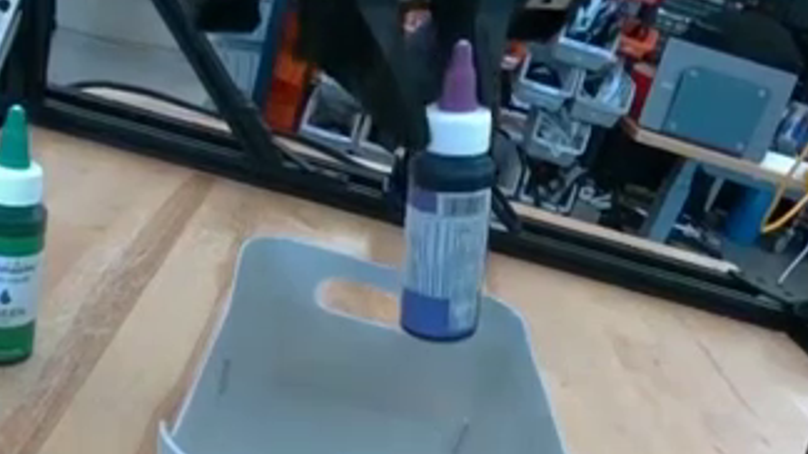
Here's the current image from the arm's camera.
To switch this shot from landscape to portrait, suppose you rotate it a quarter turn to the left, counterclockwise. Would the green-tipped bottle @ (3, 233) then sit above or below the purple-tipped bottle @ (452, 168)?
below
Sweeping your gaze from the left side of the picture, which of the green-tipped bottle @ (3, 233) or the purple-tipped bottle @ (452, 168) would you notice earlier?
the green-tipped bottle
